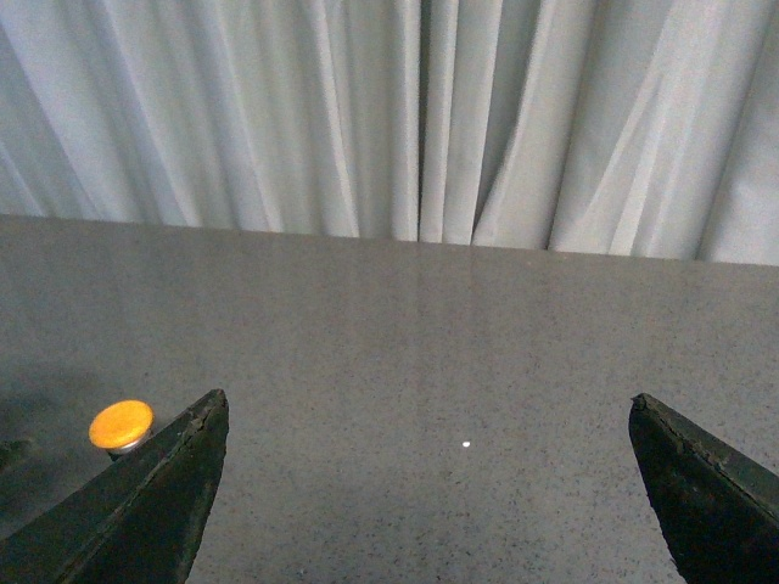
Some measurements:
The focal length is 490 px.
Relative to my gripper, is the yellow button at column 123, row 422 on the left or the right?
Left

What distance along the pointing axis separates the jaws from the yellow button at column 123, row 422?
Approx. 6.1 inches

